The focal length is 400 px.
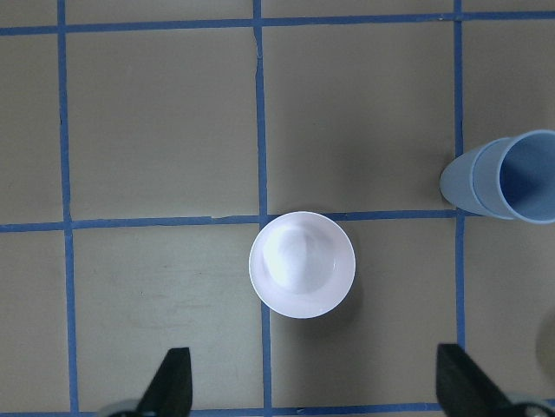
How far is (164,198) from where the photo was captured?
489mm

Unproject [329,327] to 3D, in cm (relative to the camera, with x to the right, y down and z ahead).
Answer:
(5.8, 14.7, 49.1)

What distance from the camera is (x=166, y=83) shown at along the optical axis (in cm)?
48.6

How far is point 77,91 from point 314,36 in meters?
0.295

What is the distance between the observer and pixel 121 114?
1.598 feet

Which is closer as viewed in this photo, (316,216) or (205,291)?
(316,216)

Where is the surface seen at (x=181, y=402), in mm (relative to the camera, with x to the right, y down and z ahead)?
(-33, 64, 132)

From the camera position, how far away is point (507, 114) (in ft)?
1.592

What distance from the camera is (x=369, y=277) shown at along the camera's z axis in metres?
0.490

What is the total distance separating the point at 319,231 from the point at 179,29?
0.296m

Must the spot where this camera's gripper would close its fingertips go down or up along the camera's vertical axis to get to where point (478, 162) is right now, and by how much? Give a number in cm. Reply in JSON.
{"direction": "up", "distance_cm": 10.3}

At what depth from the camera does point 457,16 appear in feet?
1.584

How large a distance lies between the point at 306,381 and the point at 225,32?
43.6 centimetres

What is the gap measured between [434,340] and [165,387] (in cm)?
44.7

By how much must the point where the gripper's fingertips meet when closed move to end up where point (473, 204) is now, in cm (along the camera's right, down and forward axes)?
(18.2, -6.2, 24.3)

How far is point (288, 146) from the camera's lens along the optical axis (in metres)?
0.487

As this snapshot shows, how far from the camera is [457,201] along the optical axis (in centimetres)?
44.6

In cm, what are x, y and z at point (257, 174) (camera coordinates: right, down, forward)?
(-2.9, -4.1, 48.8)

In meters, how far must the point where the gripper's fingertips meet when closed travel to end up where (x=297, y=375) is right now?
0.363

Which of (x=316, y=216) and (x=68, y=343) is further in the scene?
(x=68, y=343)

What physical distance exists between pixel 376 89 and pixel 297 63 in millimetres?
100

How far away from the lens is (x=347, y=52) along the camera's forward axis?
48.4 cm

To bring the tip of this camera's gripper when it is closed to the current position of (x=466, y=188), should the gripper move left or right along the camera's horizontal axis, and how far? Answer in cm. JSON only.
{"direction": "right", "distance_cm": 17.4}

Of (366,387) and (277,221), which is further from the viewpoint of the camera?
(366,387)

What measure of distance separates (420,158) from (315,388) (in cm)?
30.9
